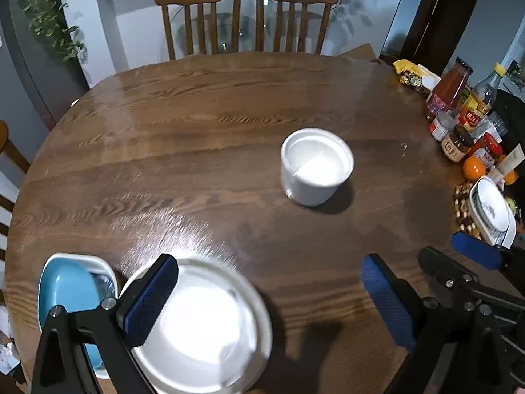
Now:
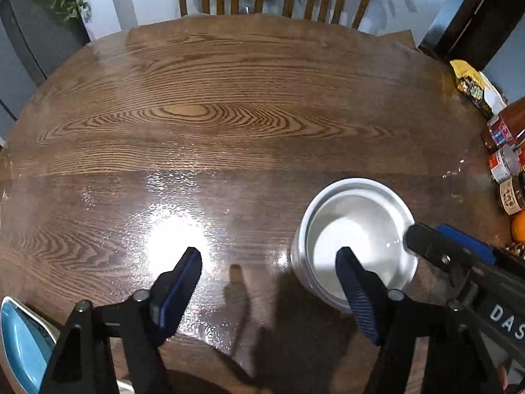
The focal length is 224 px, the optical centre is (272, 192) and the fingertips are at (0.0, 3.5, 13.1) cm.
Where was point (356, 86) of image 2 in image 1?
[317, 92]
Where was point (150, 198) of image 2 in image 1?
[183, 168]
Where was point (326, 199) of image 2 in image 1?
[296, 140]
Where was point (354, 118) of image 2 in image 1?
[317, 111]
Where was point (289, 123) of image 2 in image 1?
[271, 119]
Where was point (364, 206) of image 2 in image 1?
[321, 148]
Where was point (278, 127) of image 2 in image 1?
[265, 121]
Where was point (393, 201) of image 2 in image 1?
[339, 145]
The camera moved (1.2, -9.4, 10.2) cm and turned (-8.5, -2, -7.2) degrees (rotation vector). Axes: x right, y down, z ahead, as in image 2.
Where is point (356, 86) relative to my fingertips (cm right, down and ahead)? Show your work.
Match in image 1: (317, 92)
Lens distortion: too large to triangulate
Depth by eye ≈ 26.0 cm
Right of the camera ≈ 11.3 cm
Down from the camera ≈ -14.3 cm
Offset = (right, down, depth) − fingertips = (11.3, -14.3, 26.0) − (0.0, 3.5, 13.1) = (11.3, -17.8, 12.9) cm
Between the fingers? no
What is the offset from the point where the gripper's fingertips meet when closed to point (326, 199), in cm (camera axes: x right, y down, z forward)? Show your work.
Match in image 1: (296, 140)
Lens distortion: small
Without the rotation = (296, 140) rotated by (8.5, 2, 7.2) degrees = (314, 107)
Shift in y = 107 − 199 = -92 px
Pixels from centre = 107 − 192 = -85 px
Depth = (focal length × move down − pixels from centre × move ahead) / shift = (224 × (-9.4) − (-85) × 10.2) / (-92) = (-2105.6 − (-867)) / (-92) = -1238.6 / (-92) = 13.5 cm
Right of the camera = (x − centre x) × depth / focal length = (326 − 272) × 13.5 / 224 = 3.3 cm
Down from the camera = (y − centre y) × depth / focal length = (199 − 192) × 13.5 / 224 = 0.4 cm
Offset = (right, down, depth) − fingertips = (3.3, 0.4, 13.5) − (0.0, 3.5, 13.1) = (3.3, -3.1, 0.4) cm
Between the fingers? no
